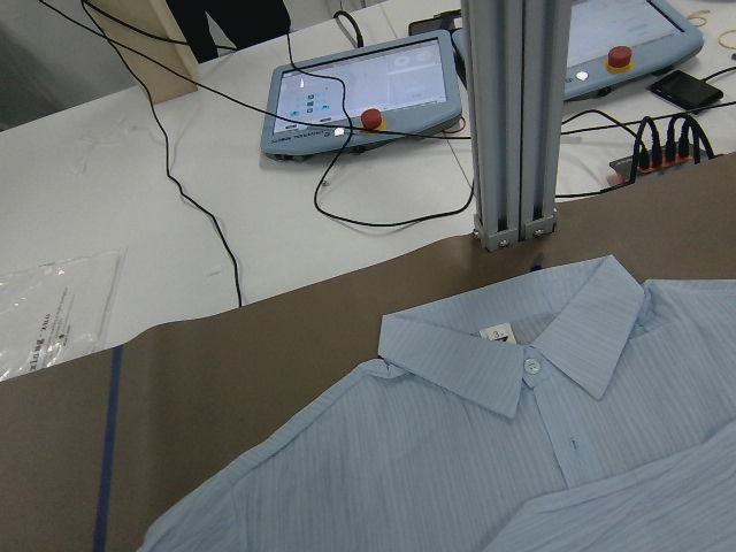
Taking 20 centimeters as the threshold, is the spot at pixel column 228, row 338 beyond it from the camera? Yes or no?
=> yes
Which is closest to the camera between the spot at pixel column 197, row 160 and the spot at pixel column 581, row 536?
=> the spot at pixel column 581, row 536
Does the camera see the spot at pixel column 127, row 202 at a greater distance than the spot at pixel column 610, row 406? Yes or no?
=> yes
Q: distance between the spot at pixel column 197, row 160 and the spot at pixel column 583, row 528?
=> approx. 73.8 centimeters
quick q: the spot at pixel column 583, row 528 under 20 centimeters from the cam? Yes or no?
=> no
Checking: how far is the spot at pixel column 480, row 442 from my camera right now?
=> approx. 39.3 centimeters
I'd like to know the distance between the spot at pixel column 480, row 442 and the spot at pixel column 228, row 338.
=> approx. 24.6 centimeters
